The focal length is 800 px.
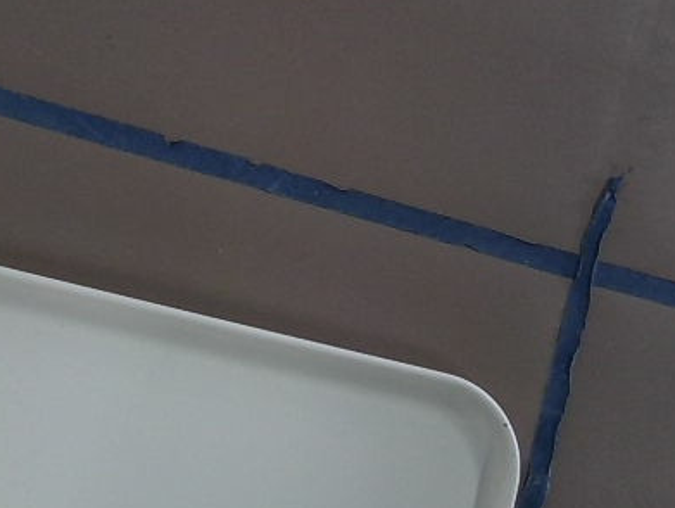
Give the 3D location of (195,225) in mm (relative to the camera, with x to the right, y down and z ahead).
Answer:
(-52, -10, 296)

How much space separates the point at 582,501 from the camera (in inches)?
11.94

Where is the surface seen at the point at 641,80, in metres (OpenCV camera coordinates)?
(0.121, -0.069, 0.325)

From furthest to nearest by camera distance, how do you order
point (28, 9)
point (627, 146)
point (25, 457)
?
point (627, 146), point (28, 9), point (25, 457)

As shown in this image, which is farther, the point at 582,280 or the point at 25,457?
the point at 582,280

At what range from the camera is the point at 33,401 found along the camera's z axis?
0.28 m

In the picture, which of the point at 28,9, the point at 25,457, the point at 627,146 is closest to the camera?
the point at 25,457

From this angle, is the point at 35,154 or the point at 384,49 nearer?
the point at 35,154

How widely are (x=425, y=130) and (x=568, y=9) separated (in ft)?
0.25

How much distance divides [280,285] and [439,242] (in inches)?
2.47

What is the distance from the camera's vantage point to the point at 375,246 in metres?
0.30

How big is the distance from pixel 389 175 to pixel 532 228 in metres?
0.06

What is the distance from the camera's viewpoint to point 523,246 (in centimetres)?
31.1

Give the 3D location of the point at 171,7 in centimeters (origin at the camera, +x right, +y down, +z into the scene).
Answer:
(-6.1, -9.0, 30.4)

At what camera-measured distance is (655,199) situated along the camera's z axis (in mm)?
320

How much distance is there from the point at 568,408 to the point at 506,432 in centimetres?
3.1

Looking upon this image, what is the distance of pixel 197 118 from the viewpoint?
11.85 inches

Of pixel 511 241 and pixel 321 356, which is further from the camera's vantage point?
pixel 511 241

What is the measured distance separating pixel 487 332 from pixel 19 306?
17.1cm

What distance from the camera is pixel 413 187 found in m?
0.31

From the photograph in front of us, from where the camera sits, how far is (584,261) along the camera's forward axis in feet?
1.03

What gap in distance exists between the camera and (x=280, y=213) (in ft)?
0.99

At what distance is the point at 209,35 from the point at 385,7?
68 millimetres
